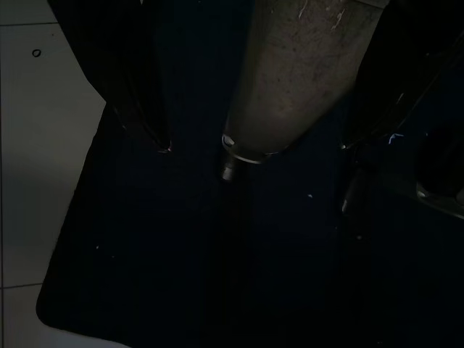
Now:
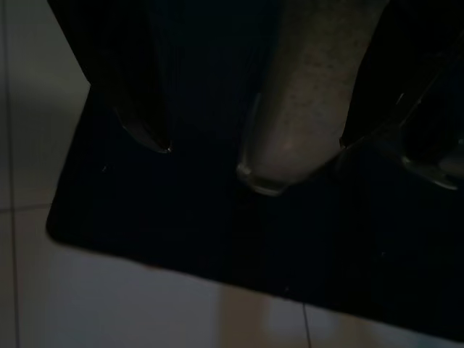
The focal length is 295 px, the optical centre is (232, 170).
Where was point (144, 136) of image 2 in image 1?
on the gripper
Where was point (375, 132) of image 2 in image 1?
on the gripper
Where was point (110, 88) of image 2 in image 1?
on the gripper
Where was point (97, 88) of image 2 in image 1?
on the gripper
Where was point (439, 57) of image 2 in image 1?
on the gripper
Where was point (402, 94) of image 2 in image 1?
on the gripper
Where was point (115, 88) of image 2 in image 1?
on the gripper
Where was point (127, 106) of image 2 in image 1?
on the gripper
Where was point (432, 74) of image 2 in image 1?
on the gripper
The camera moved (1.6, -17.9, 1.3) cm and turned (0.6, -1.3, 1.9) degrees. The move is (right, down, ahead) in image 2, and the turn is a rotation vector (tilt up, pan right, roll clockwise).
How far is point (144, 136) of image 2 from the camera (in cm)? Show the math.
Match in image 1: it moves with the camera, so can't triangulate
Depth ≈ 9.0 cm
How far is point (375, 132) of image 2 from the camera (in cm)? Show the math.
Match in image 1: it moves with the camera, so can't triangulate
Depth ≈ 8.7 cm
